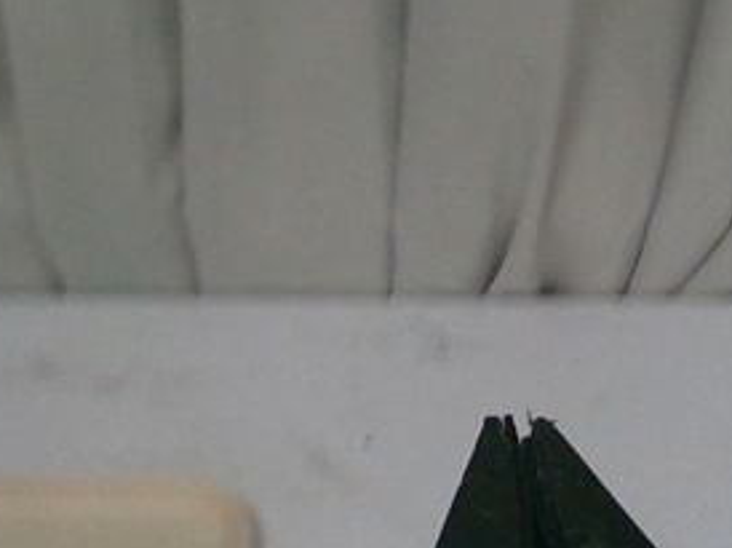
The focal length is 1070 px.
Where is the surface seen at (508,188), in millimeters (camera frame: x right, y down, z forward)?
(69, -42, 512)

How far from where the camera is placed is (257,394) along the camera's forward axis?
51.8cm

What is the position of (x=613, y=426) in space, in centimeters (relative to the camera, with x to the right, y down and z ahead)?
(11.4, 7.0, 49.6)

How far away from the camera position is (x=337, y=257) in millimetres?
555

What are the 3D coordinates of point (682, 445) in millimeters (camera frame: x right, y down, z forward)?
(144, 77, 485)

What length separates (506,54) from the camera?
17.82 inches

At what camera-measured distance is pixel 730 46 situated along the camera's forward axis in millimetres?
451

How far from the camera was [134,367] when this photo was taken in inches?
21.13

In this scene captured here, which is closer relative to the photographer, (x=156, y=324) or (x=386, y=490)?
(x=386, y=490)

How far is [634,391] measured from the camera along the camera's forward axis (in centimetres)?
51.5

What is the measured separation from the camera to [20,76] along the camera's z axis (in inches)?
18.65

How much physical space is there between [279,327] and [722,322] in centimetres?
23.3

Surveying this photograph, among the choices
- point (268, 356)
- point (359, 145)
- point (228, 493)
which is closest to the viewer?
point (228, 493)

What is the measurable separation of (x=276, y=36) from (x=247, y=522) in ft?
0.68

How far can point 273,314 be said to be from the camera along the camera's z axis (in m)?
0.57

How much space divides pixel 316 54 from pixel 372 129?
0.156 feet

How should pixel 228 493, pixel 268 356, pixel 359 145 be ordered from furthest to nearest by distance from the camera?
pixel 268 356
pixel 359 145
pixel 228 493

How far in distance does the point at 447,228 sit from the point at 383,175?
0.148ft

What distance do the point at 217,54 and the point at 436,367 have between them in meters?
0.19

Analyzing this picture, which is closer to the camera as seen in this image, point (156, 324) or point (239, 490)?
point (239, 490)

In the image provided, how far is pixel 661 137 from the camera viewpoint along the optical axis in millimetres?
500

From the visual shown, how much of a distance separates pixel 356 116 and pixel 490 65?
7.0 centimetres
